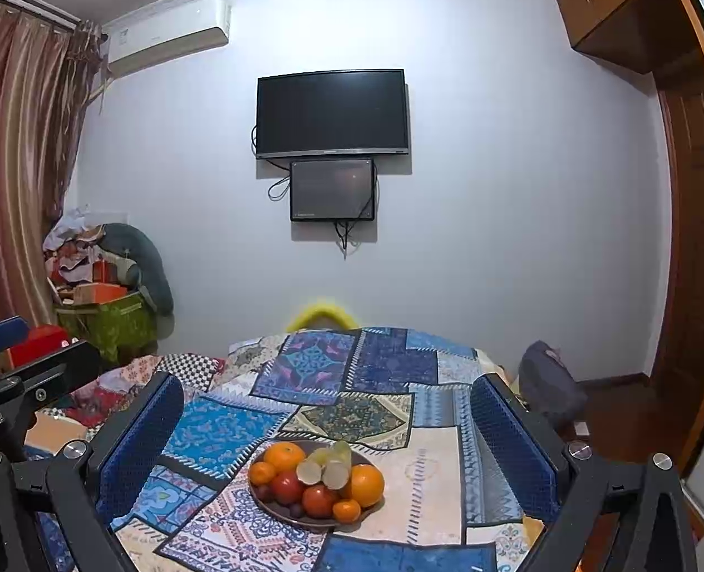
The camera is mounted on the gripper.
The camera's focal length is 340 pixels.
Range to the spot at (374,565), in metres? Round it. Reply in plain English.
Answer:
Along the camera's viewing axis, the spot at (374,565) is 0.3 meters out.
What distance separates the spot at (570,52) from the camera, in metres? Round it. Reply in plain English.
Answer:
The photo places the spot at (570,52) at a depth of 1.3 meters.
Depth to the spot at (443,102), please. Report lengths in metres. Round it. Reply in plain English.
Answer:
The spot at (443,102) appears at a camera distance of 1.5 meters.
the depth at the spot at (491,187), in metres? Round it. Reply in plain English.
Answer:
The spot at (491,187) lies at roughly 1.5 meters from the camera.
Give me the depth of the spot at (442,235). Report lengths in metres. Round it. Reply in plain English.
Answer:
The estimated depth of the spot at (442,235) from the camera is 1.6 meters.
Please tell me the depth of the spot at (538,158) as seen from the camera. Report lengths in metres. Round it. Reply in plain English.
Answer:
Relative to the camera, the spot at (538,158) sits at a depth of 1.5 meters.
